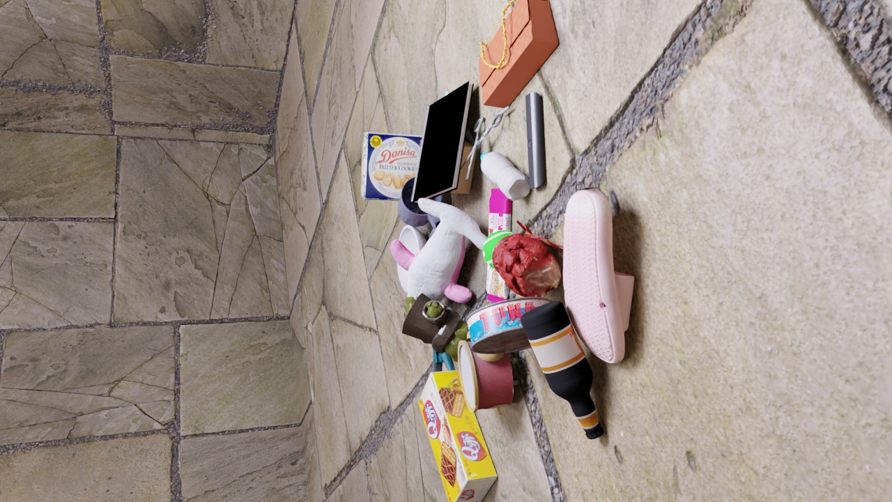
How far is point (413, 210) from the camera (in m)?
1.28
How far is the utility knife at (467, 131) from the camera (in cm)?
123.5
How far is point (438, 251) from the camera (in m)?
1.16
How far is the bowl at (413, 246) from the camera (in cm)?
141.9
